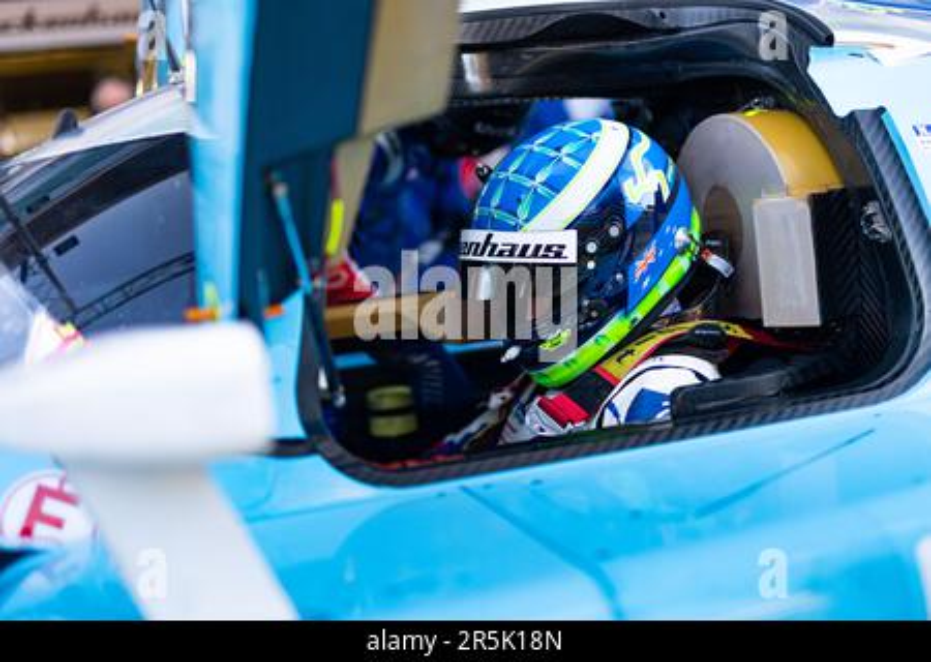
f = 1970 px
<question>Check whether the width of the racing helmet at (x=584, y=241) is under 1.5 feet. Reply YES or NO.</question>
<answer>YES</answer>
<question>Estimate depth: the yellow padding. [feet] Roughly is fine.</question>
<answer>Looking through the camera, the yellow padding is about 7 feet away.</answer>
